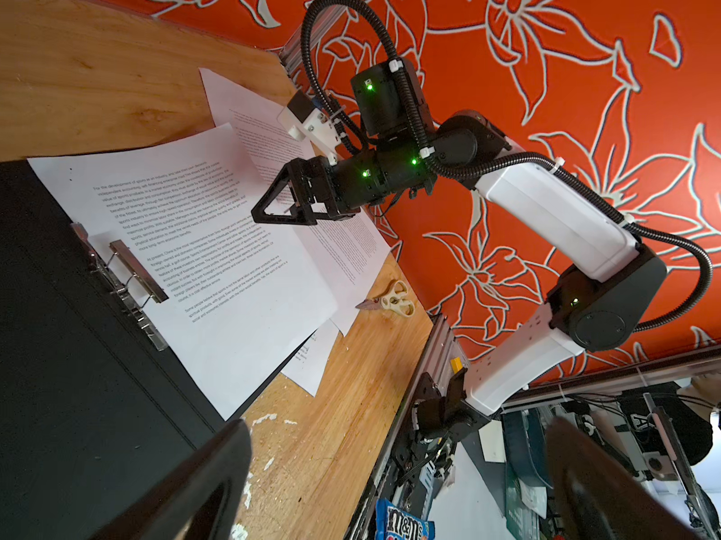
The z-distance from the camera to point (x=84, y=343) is 29.7 centimetres.
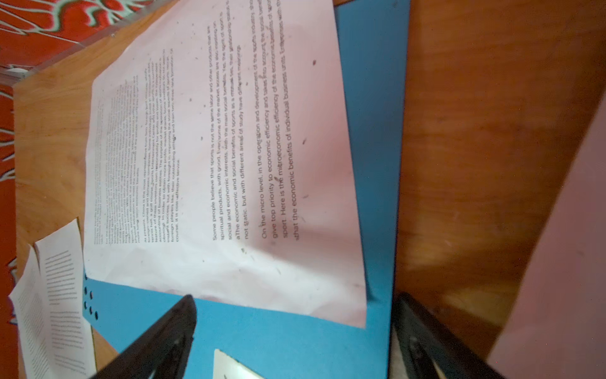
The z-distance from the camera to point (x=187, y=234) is 14.2 centimetres.
